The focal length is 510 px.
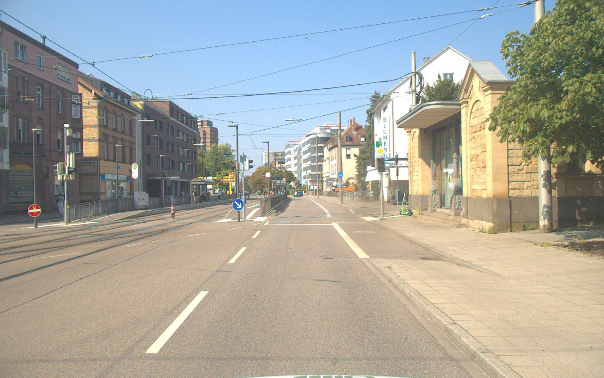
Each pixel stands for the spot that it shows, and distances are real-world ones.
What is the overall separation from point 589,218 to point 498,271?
813 centimetres

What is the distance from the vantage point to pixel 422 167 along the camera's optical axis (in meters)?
24.8

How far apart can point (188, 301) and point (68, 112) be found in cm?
4986

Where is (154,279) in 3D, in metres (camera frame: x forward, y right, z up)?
(9.30, -2.69, -1.56)

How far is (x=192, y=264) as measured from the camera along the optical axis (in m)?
11.0

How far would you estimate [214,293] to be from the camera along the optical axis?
771cm

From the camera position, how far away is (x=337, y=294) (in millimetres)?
7684

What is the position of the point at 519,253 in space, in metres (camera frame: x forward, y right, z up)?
(11.44, 4.91, -1.39)

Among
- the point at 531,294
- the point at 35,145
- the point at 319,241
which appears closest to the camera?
the point at 531,294

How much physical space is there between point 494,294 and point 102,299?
18.9 feet

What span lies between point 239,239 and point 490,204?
8.13m

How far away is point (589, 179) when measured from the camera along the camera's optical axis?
1576 centimetres

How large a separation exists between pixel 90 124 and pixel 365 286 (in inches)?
2277

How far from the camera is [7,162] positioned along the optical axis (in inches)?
1466

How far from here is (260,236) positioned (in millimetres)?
17912

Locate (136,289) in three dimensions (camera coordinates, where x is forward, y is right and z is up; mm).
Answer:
(8251, -2668, -1540)

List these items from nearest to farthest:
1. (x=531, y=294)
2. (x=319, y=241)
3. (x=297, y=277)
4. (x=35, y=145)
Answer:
(x=531, y=294) < (x=297, y=277) < (x=319, y=241) < (x=35, y=145)

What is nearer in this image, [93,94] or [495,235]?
[495,235]

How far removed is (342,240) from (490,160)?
5266 mm

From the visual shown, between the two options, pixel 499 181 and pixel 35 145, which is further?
pixel 35 145

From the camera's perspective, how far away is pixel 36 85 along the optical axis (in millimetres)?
45091

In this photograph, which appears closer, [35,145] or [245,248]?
[245,248]

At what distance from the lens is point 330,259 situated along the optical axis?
39.5 ft
